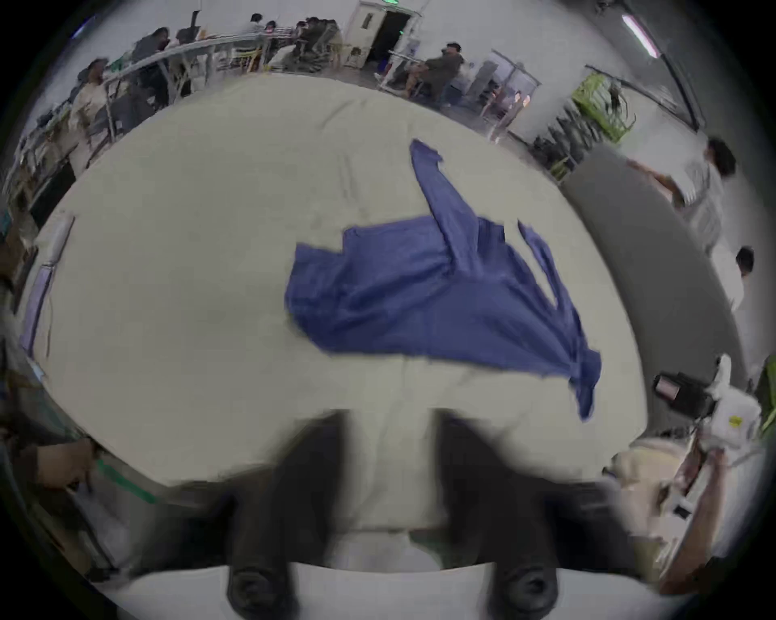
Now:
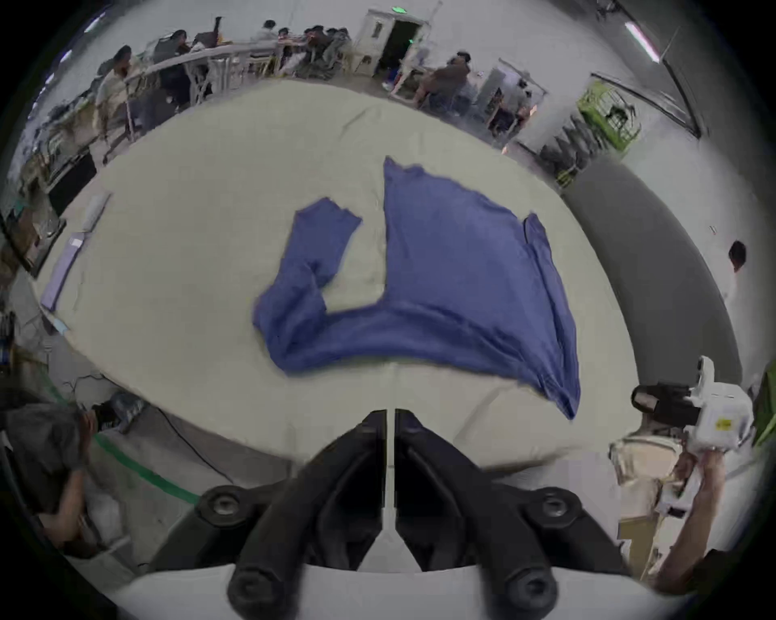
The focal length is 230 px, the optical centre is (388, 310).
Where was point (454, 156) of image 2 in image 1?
[447, 149]
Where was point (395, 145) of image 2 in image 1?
[380, 138]
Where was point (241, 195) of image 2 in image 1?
[198, 211]
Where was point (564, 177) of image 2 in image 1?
[558, 167]
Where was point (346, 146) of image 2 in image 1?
[324, 142]
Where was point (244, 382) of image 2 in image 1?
[210, 449]
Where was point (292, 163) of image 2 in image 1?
[259, 166]
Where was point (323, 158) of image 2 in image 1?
[295, 158]
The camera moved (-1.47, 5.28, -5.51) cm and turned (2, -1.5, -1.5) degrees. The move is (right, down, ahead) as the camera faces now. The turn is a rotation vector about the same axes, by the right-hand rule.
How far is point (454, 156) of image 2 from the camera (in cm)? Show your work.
Same point in image 1: (447, 149)
Lens distortion: too large to triangulate
Estimated depth ≈ 64.9 cm
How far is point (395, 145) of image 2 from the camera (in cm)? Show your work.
Same point in image 1: (380, 138)
Lens distortion: too large to triangulate
Estimated depth ≈ 54.1 cm
